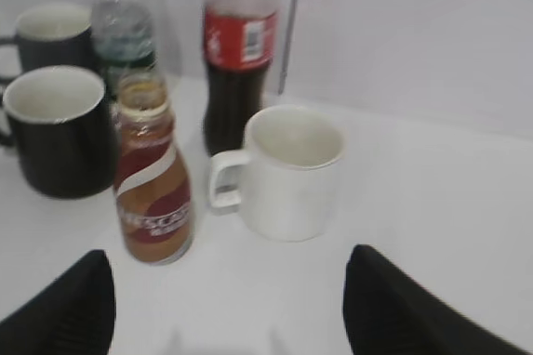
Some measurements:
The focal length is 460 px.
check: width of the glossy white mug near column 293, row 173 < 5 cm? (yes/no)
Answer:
no
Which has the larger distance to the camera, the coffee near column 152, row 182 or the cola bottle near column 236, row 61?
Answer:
cola bottle
